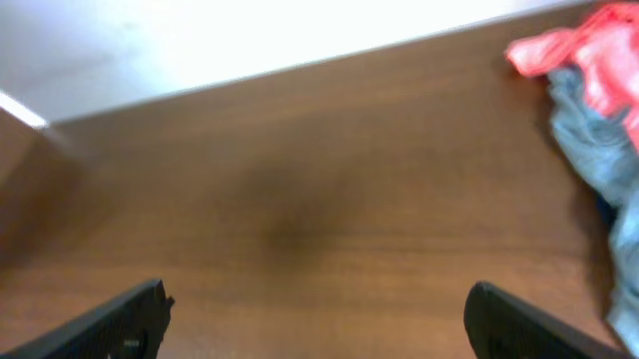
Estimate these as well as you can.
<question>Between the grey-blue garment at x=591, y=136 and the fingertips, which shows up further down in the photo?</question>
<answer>The fingertips</answer>
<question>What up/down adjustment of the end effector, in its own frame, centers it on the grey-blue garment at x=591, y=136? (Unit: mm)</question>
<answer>31 millimeters down</answer>
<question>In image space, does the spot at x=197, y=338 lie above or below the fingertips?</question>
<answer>Below</answer>
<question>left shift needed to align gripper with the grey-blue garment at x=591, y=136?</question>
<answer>No</answer>
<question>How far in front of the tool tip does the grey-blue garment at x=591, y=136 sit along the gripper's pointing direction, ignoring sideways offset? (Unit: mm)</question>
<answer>265 millimeters</answer>
